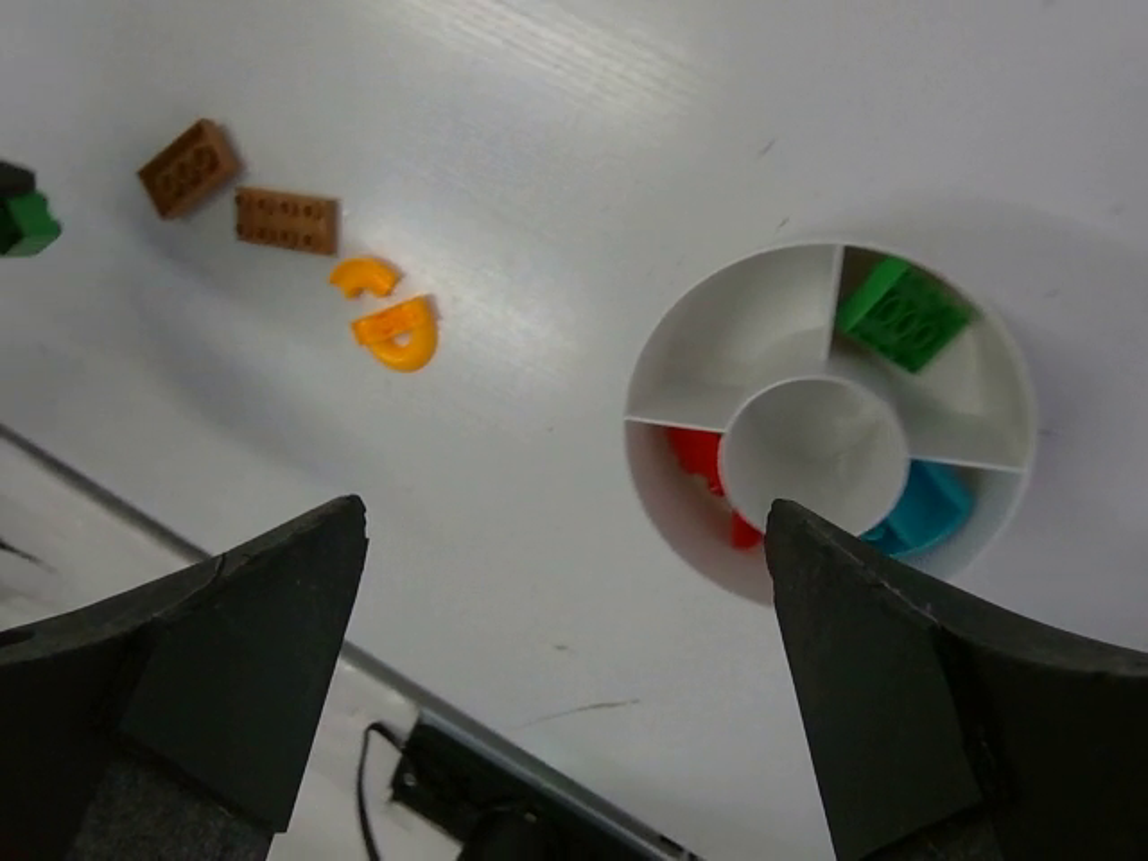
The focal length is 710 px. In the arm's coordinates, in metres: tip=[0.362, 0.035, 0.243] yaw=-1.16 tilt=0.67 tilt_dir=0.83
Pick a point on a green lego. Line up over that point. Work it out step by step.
Green lego: pixel (29, 228)
Going straight down, the gripper lands at: (713, 355)
Error right in the picture ≈ -0.367 m
Error up in the picture ≈ 0.061 m
Picture right, in the arm's axes = (cos(yaw), sin(yaw)) = (cos(-1.16), sin(-1.16)) = (0.399, -0.917)
Picture up, in the arm's axes = (-sin(yaw), cos(yaw)) = (0.917, 0.399)
Move = error right * picture right + error up * picture up = -0.367 * (0.399, -0.917) + 0.061 * (0.917, 0.399) = (-0.090, 0.361) m
New position = tip + move = (0.362, 0.035) + (-0.090, 0.361) = (0.272, 0.396) m
Length of the move = sqrt((-0.090)^2 + 0.361^2) = 0.372 m
Lined up before the move (within 0.02 m)? 0.372 >= 0.02, so no
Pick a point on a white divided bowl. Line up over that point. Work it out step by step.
White divided bowl: pixel (822, 420)
Going straight down, the gripper lands at: (713, 355)
Error right in the picture ≈ 0.052 m
Error up in the picture ≈ -0.029 m
Picture right, in the arm's axes = (cos(yaw), sin(yaw)) = (cos(-1.16), sin(-1.16)) = (0.399, -0.917)
Picture up, in the arm's axes = (-sin(yaw), cos(yaw)) = (0.917, 0.399)
Move = error right * picture right + error up * picture up = 0.052 * (0.399, -0.917) + (-0.029) * (0.917, 0.399) = (-0.006, -0.059) m
New position = tip + move = (0.362, 0.035) + (-0.006, -0.059) = (0.356, -0.024) m
Length of the move = sqrt((-0.006)^2 + (-0.059)^2) = 0.059 m
Lined up before the move (within 0.02 m)? 0.059 >= 0.02, so no
